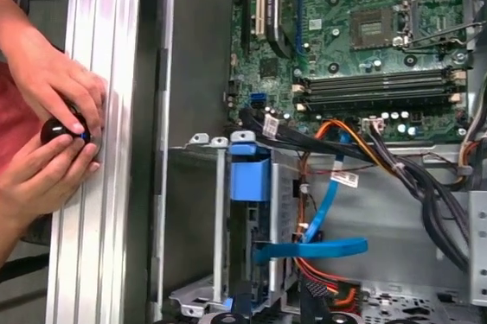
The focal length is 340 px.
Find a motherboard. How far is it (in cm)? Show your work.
Pixel: (353, 39)
Opposite edges: (232, 36), (466, 50)
Span in the image = √((466 - 232)² + (50 - 36)²) = 234 px
Real span ≈ 25.1 cm
Depth = focal length × real span / span in the image = 340 × 25.1 / 234 = 36.5 cm
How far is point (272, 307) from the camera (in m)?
0.25
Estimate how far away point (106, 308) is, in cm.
47.1
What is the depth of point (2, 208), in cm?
48.8
